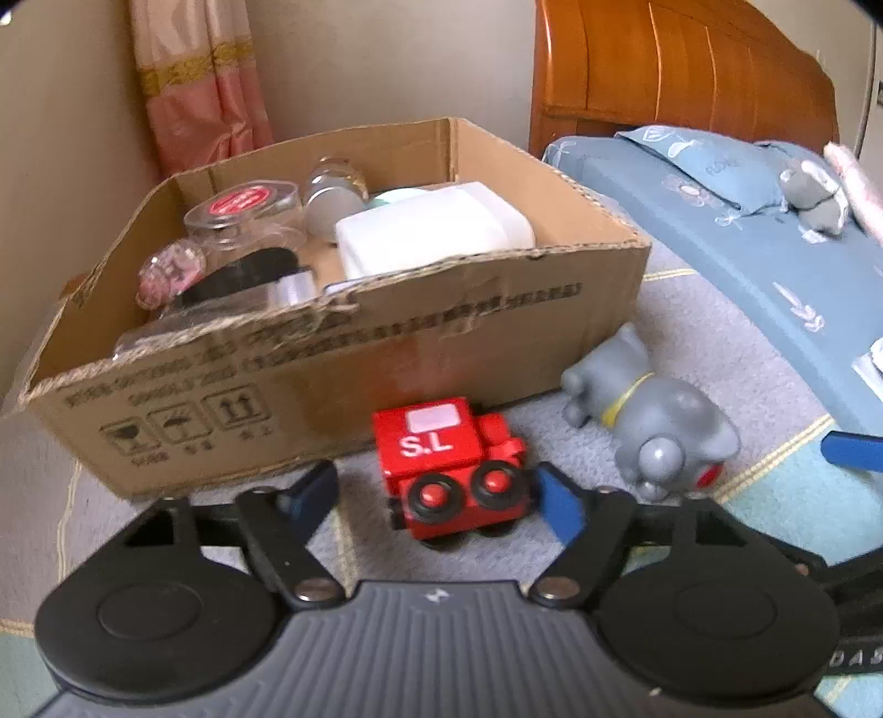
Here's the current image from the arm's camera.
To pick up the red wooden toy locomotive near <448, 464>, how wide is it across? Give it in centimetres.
4.8
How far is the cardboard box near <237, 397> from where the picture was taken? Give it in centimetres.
12.5
